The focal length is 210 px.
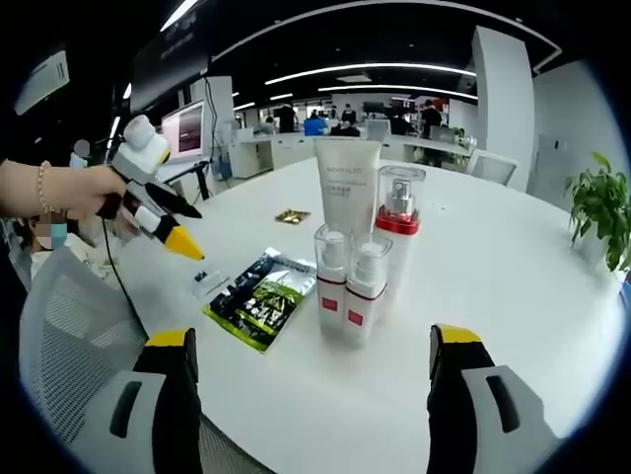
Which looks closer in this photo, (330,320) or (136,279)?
(330,320)

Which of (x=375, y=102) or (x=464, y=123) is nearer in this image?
(x=464, y=123)

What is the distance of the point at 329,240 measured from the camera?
0.520 ft

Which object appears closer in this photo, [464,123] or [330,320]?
[330,320]

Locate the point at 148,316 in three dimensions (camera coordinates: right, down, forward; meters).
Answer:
(-0.254, 0.122, 0.232)

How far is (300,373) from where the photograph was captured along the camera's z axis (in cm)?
17.6

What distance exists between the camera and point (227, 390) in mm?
156

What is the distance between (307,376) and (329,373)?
23mm

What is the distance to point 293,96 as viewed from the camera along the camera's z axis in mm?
4651

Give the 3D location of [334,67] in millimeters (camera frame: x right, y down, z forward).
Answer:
(518, -3976, 3676)

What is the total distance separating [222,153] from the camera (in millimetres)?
3515

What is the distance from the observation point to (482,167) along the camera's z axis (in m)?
0.820

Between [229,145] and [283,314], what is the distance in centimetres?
392.4

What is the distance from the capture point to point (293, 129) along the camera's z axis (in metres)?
3.985

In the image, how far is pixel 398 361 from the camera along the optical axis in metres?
0.174

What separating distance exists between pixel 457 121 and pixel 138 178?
5602 millimetres

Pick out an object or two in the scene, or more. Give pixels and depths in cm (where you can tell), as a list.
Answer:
- gold sachet (291, 215): 48.4 cm
- clear sachet (207, 281)
- red collar (397, 222): 15.9 cm
- white tube (347, 193): 18.5 cm
- mesh chair (59, 346)
- white round table (493, 267)

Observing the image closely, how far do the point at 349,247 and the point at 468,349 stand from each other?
0.366ft
